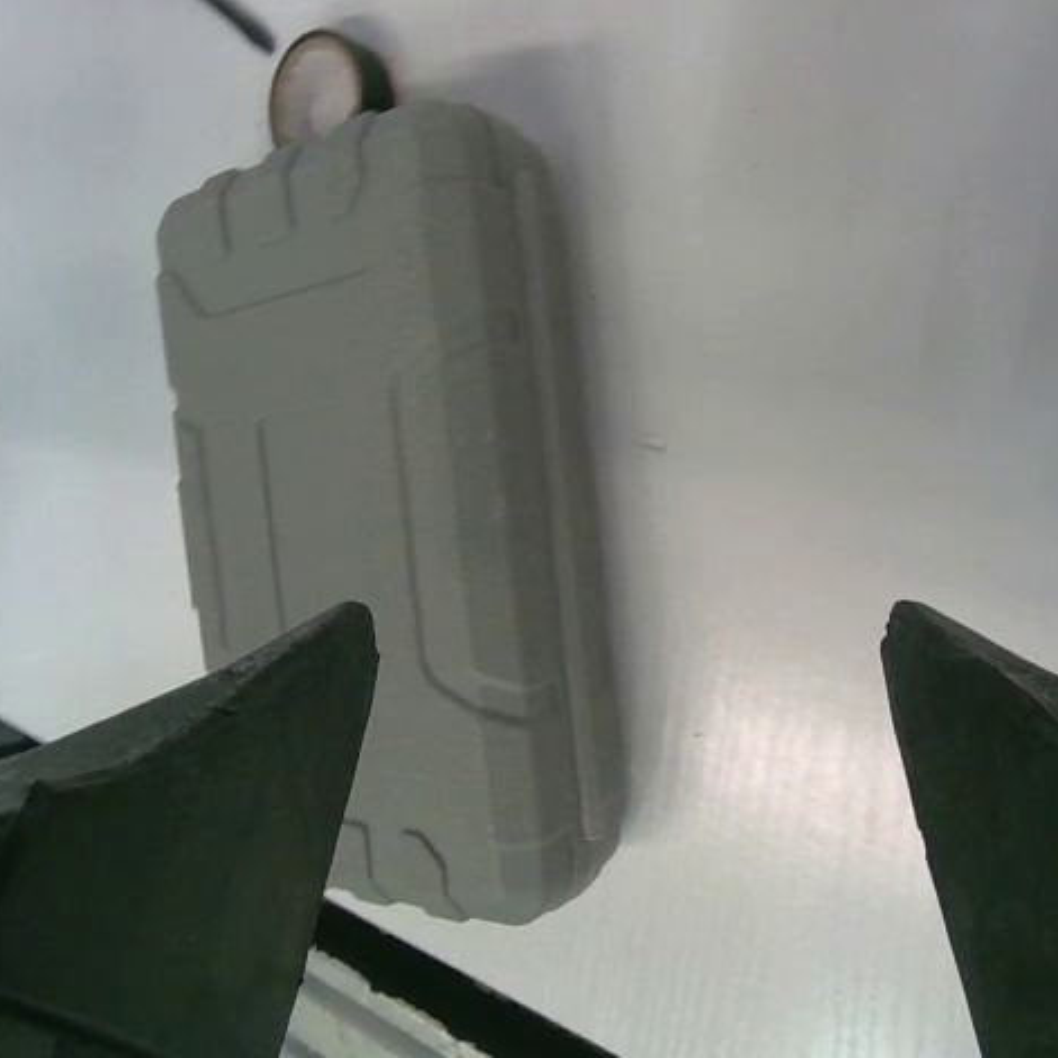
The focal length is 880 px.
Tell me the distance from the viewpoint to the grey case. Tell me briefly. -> The grey case sits about 20.9 cm away.
